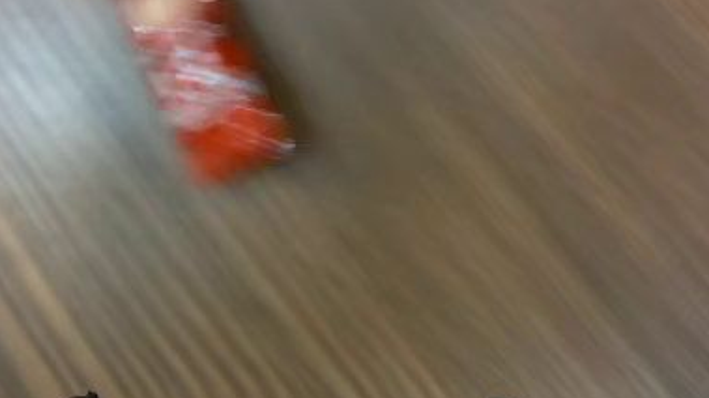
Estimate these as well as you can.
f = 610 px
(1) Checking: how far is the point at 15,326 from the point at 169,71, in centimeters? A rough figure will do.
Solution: Estimated: 11 cm.
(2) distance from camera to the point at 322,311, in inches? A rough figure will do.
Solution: Roughly 7 in.
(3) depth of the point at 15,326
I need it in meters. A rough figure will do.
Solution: That's 0.21 m.
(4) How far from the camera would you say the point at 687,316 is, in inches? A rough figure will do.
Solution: It's 6 in away.
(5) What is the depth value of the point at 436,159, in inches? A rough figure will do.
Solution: 7 in from the camera.
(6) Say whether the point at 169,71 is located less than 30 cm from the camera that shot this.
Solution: yes
